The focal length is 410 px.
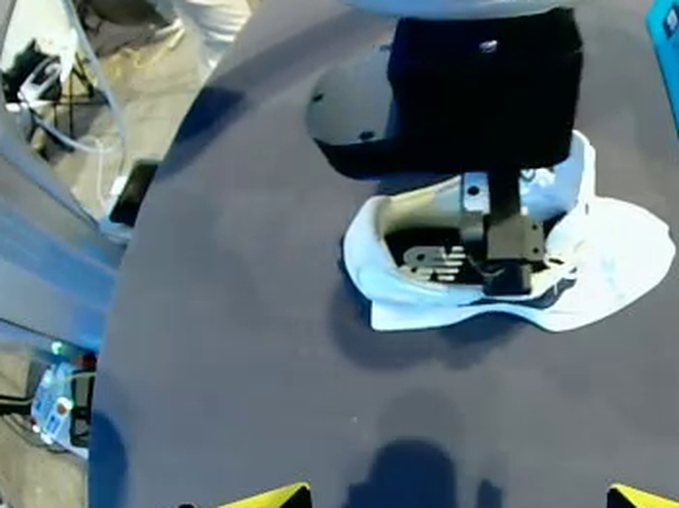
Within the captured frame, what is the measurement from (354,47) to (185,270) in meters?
0.351

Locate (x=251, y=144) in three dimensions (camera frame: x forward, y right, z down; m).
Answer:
(0.469, -0.109, -0.131)

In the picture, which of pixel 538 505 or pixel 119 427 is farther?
pixel 119 427

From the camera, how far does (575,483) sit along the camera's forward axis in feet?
0.846

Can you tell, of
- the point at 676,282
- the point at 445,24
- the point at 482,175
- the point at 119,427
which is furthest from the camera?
the point at 119,427

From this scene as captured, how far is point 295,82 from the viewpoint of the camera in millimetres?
501

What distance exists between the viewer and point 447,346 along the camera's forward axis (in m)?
0.331

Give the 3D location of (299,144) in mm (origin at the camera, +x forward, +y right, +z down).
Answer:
(452, -49, -124)

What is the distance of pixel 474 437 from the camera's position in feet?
0.967

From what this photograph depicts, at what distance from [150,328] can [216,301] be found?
8.7 cm

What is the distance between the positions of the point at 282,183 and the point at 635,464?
0.444 metres

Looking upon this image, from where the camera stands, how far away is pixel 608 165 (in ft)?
1.223

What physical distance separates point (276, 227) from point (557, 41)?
1.103 feet

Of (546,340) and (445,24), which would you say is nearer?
(445,24)

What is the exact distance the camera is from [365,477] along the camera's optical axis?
0.301 metres

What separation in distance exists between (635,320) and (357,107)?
0.317 meters

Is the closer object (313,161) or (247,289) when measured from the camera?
(247,289)

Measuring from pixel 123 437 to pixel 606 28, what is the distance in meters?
0.839

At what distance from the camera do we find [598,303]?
0.937 ft

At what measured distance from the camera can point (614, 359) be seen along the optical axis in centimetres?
29.2

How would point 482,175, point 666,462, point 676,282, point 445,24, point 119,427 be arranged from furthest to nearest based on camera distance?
point 119,427 → point 676,282 → point 666,462 → point 482,175 → point 445,24

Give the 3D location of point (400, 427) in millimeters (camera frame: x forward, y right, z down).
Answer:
(312, 47, 142)

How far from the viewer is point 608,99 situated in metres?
0.412
